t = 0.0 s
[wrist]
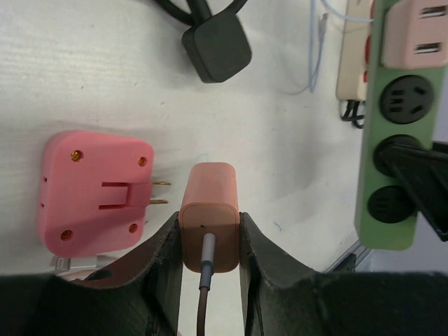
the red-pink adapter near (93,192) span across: 5.7 centimeters
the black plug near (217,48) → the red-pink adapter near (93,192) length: 10.8 centimeters
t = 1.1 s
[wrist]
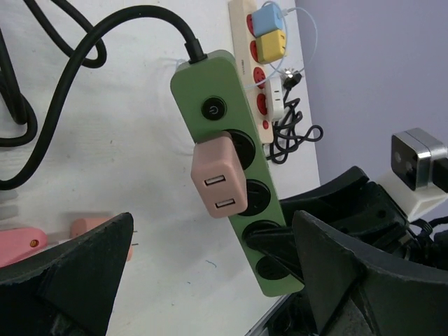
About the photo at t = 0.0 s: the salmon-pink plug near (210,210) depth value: 11.8 centimeters
